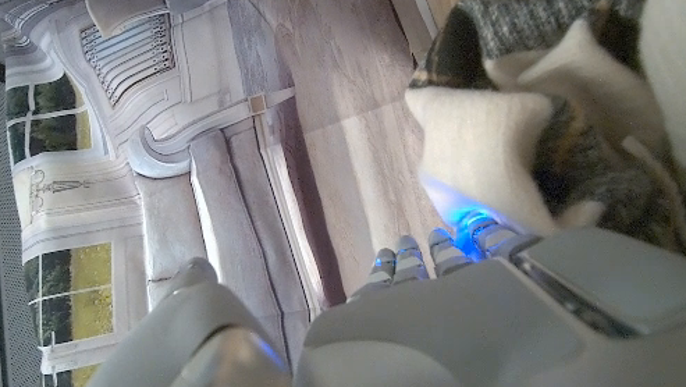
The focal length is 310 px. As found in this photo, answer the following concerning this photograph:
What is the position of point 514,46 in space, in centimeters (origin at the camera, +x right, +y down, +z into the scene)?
(7.0, -5.6, 13.5)

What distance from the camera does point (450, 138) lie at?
127 millimetres

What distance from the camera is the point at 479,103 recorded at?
0.113m

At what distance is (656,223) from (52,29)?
85.9 cm

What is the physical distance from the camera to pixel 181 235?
533 mm

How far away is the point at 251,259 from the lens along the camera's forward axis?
47.6cm

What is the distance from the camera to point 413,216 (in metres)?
0.407

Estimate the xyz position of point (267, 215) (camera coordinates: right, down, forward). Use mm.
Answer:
(-115, 30, 455)

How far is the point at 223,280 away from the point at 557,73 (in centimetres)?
50.0

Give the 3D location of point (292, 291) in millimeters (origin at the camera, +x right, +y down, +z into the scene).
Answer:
(-79, 139, 465)

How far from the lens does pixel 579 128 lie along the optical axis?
10.9 cm

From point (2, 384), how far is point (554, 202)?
1559mm

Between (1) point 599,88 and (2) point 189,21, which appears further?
(2) point 189,21

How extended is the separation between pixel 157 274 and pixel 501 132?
61.7 centimetres

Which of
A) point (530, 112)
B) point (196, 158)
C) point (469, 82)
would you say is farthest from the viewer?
point (196, 158)

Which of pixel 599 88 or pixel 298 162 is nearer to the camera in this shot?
pixel 599 88

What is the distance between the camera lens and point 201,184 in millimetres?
485

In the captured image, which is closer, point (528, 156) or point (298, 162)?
point (528, 156)

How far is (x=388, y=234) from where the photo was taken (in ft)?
1.357

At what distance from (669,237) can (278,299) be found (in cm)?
44.2

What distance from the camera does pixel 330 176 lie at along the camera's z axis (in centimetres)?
42.8

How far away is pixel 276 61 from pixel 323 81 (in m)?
0.080

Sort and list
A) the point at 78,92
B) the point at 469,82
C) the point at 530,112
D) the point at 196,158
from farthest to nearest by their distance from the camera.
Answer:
the point at 78,92
the point at 196,158
the point at 469,82
the point at 530,112
